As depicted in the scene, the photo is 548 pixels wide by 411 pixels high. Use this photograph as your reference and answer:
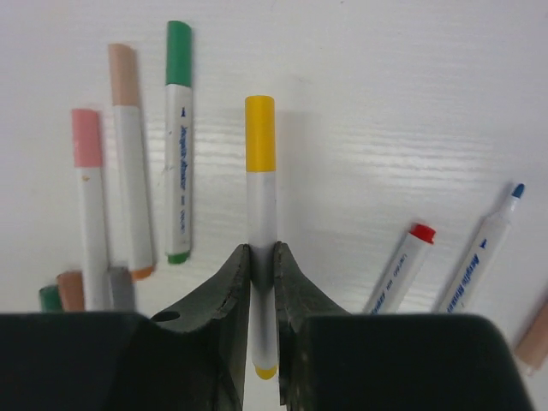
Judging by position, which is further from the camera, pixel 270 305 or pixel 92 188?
pixel 92 188

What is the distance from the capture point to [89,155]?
0.18 m

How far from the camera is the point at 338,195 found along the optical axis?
0.581 feet

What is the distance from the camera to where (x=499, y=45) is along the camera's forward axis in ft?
0.53

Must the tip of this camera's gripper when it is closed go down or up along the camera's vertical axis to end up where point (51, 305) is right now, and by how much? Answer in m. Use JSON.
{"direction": "down", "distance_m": 0.037}

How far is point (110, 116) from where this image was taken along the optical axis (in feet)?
0.59

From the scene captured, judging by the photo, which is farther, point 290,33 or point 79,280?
point 79,280

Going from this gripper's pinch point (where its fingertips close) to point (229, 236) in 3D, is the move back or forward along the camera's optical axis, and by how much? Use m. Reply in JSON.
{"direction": "forward", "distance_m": 0.036}

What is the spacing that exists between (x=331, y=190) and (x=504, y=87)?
0.319 ft

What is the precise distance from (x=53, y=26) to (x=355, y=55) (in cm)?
15.9

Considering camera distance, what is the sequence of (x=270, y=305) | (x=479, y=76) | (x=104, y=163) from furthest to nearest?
(x=104, y=163) > (x=479, y=76) > (x=270, y=305)

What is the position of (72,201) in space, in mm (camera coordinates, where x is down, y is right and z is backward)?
(-4, -115, -190)

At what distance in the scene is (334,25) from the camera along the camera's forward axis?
16.6 cm

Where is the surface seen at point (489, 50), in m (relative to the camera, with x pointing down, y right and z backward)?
(-0.076, 0.103, -0.162)

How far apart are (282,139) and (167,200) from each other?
6.9 cm

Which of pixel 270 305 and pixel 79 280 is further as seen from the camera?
pixel 79 280

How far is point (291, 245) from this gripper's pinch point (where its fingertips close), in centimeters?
3.6

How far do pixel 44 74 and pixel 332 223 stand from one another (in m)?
0.17

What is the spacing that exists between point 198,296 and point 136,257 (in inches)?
4.39

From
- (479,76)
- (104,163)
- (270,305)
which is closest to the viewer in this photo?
(270,305)

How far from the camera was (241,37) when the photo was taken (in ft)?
0.56

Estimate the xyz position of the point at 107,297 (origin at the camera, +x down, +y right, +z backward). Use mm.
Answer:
(50, -95, -189)

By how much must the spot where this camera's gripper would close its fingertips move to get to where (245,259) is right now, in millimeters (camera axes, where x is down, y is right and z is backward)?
(-1, -6, 28)

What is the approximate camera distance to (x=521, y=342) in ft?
0.58

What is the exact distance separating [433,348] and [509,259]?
17.8cm

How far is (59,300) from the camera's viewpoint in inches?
7.65
